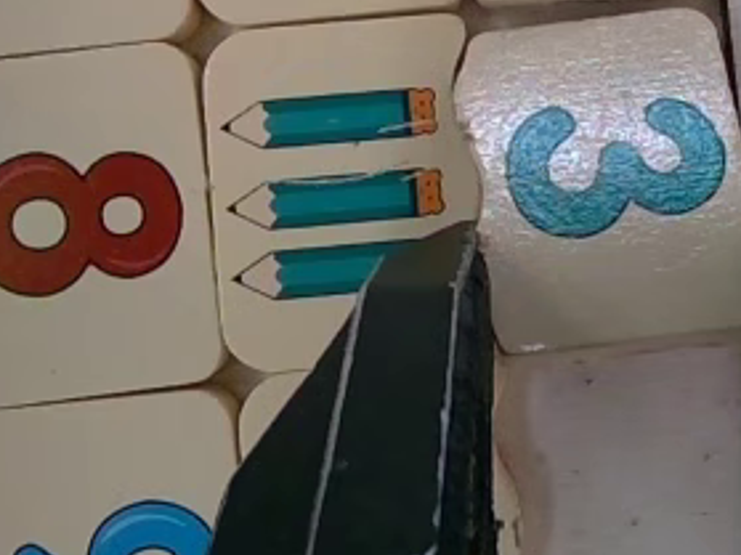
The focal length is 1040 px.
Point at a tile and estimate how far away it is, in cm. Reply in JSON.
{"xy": [65, 160], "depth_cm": 10.6}
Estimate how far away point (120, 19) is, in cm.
10.7
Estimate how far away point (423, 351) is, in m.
0.075
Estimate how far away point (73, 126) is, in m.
0.106
